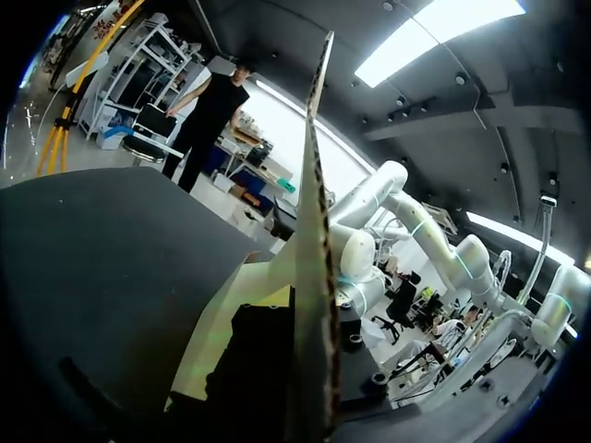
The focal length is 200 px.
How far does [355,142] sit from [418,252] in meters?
3.94

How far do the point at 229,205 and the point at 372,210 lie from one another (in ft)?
10.63

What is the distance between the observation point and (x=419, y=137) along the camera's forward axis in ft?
10.27

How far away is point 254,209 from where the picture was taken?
170.50 inches

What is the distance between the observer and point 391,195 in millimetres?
567

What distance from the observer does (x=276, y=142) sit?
4.52 m

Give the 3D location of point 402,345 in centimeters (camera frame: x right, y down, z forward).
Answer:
(184.2, 226.4, 249.9)

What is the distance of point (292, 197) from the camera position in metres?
4.67

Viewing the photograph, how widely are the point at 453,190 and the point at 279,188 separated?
433.3 cm

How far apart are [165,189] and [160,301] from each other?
1.459 feet

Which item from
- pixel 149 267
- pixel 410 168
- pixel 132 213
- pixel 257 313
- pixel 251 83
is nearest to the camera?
pixel 257 313

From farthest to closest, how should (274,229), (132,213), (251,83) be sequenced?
(251,83), (274,229), (132,213)

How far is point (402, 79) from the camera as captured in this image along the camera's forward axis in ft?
6.86

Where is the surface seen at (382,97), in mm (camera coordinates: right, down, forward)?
(1578, -2203, 2856)

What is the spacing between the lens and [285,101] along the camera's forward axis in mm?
4188

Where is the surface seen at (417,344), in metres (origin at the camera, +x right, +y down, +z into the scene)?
(1.365, 1.449, 1.533)

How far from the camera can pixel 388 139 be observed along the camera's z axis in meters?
4.18

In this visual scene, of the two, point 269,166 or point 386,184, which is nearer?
point 386,184

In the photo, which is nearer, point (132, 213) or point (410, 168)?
point (132, 213)

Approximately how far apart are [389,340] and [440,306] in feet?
11.39

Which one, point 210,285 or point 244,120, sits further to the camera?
point 244,120

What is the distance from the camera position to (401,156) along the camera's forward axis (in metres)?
4.47

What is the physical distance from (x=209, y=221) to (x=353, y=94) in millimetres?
4067
